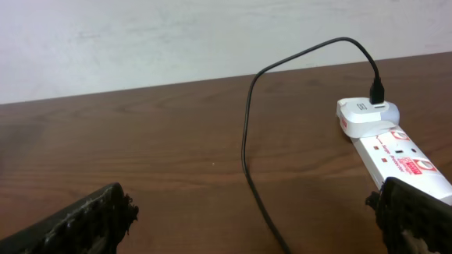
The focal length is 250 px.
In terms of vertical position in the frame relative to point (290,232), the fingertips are further up.
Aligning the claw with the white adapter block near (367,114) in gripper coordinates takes 6.0 inches to the right and 2.6 inches down.
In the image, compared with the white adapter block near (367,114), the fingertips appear lower.
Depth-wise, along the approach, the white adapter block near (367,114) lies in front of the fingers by 8.8 inches.
